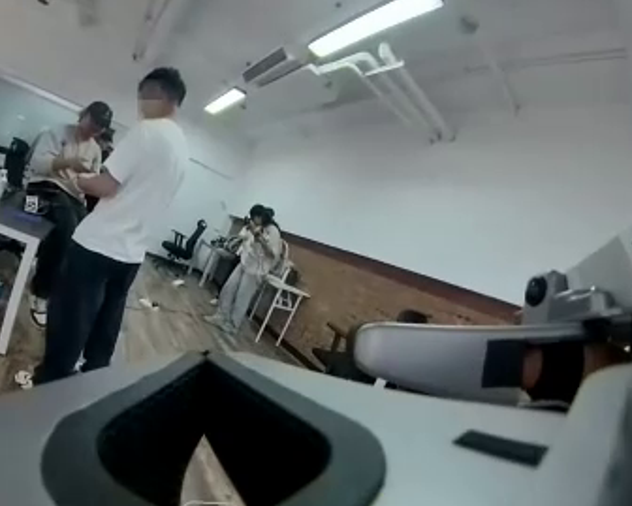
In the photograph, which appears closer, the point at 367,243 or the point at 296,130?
the point at 367,243

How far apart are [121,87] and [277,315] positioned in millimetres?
4781

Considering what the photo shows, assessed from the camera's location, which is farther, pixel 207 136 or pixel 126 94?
pixel 207 136

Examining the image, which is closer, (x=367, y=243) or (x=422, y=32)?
(x=422, y=32)

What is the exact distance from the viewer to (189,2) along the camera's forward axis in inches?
96.86

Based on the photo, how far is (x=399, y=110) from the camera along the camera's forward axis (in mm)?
2714

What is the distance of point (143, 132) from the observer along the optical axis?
0.872 metres

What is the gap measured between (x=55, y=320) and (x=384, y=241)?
307.4 cm

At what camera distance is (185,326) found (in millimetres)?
2792

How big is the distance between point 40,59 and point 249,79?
3893 millimetres

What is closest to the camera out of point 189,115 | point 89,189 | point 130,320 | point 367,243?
point 89,189

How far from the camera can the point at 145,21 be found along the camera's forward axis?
268.0 centimetres

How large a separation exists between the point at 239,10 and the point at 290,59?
1168 mm

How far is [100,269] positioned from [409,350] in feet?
3.860

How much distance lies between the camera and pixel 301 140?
4.702 meters

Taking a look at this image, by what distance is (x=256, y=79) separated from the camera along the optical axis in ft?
9.313

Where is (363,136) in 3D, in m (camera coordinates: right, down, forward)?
(0.714, -1.546, 3.833)

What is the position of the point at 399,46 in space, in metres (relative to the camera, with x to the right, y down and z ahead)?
(0.978, -1.968, 2.530)

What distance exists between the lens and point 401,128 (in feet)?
11.298

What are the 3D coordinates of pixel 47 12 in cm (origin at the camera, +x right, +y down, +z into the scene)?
(-410.7, -417.2, 225.0)

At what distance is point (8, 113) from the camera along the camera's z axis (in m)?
2.450

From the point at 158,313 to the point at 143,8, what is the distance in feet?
13.825

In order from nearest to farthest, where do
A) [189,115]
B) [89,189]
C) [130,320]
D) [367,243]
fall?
[89,189]
[130,320]
[367,243]
[189,115]
